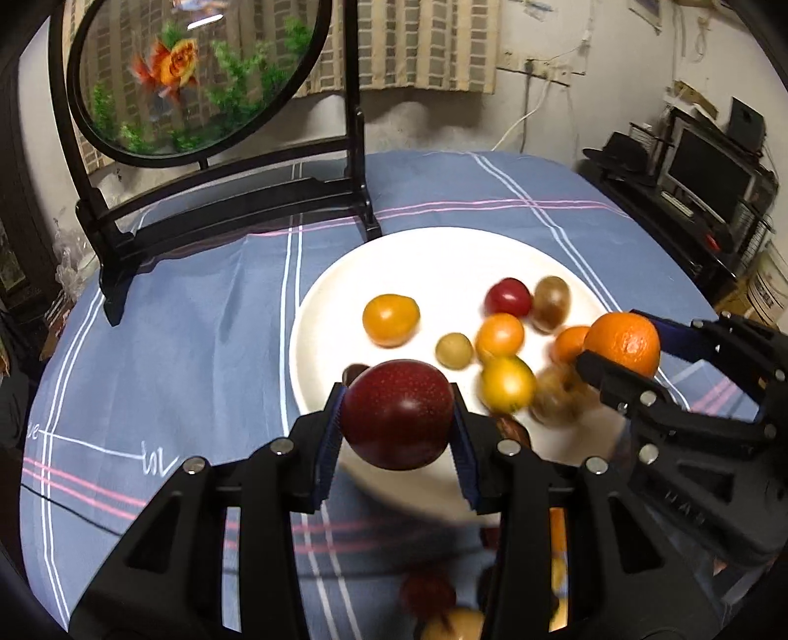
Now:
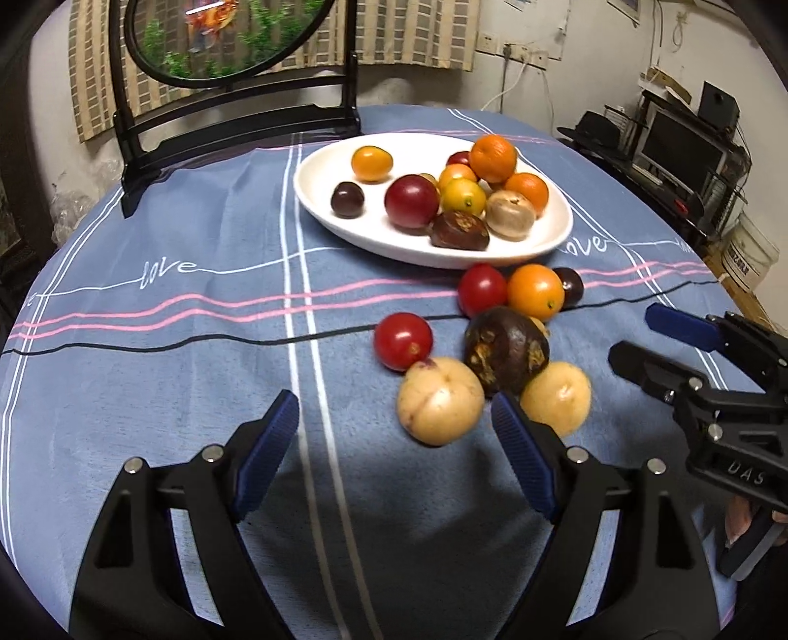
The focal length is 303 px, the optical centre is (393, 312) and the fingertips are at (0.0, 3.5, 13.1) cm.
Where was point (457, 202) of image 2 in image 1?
[501, 401]
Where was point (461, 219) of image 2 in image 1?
[503, 440]
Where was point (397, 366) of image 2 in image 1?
[420, 615]
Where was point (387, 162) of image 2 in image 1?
[411, 318]
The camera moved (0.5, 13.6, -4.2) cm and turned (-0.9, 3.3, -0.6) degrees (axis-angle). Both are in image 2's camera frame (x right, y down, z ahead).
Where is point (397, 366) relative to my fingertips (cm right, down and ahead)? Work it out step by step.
In image 1: (420, 615)
Lens distortion: too large to triangulate
Depth by eye: about 14.3 cm
Right of the camera = (x - centre x) * depth / focal length = (397 - 393) * 14.3 / 303 = 0.2 cm
Down from the camera = (y - centre y) * depth / focal length = (366 - 312) * 14.3 / 303 = 2.5 cm
Offset = (right, down, depth) - fingertips = (0.2, 2.5, 14.3) - (0.0, 3.5, 13.1) = (0.2, -1.0, 1.2) cm
Between the fingers? maybe
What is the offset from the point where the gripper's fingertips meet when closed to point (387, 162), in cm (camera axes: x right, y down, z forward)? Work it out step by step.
In image 1: (411, 318)
Lens distortion: too large to triangulate
Depth by eye: about 26.4 cm
Right of the camera: about -0.5 cm
Down from the camera: about -14.3 cm
Offset = (right, down, depth) - fingertips = (-0.5, -14.3, 26.4) - (0.0, 3.5, 13.1) = (-0.5, -17.8, 13.3) cm
Between the fingers? no
